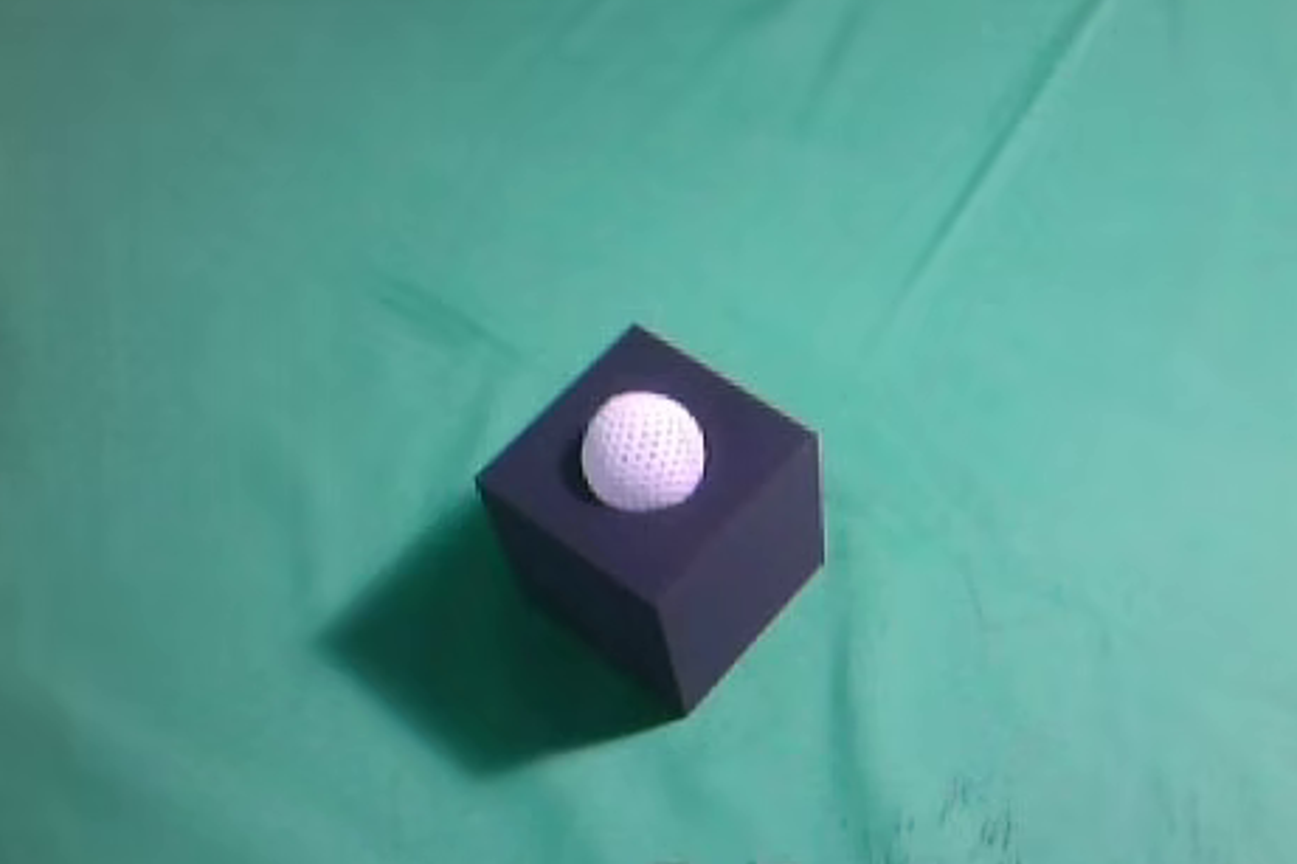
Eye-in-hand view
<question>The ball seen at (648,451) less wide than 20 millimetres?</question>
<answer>no</answer>
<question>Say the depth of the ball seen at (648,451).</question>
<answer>It's about 17.2 inches away.</answer>
